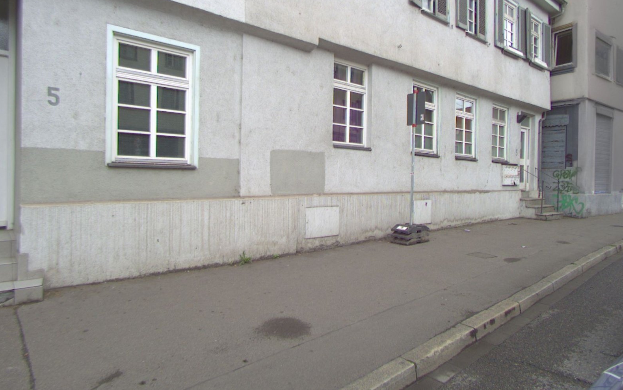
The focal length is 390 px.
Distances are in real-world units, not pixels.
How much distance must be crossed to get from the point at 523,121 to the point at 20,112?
1335 cm

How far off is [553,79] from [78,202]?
15.5 m

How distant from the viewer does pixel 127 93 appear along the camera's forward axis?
500 cm

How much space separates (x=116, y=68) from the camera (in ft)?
16.0

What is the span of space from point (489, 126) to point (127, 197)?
32.8ft

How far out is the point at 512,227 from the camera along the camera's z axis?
10164 millimetres

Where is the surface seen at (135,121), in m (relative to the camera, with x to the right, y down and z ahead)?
(-2.35, -0.93, 5.11)

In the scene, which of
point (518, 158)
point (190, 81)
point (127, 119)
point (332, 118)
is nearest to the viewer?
point (127, 119)

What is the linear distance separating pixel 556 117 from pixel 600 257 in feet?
28.4

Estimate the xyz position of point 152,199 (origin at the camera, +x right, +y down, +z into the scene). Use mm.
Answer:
(-2107, 50, 5131)

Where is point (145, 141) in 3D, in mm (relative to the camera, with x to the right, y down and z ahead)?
(-2260, -700, 5228)

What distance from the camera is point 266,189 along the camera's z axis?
6.34 m

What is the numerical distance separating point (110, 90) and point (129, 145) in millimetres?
701

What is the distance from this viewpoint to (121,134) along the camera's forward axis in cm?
497

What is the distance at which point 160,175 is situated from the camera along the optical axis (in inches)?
205

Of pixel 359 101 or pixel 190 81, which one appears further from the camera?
pixel 359 101

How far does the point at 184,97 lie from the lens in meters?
5.49

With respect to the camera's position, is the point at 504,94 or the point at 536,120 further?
the point at 536,120

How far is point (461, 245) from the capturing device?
25.1 ft

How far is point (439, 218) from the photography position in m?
9.63

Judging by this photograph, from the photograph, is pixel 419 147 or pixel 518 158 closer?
pixel 419 147

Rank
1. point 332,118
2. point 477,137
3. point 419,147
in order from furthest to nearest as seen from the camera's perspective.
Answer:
point 477,137 > point 419,147 > point 332,118

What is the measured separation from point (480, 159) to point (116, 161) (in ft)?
31.3
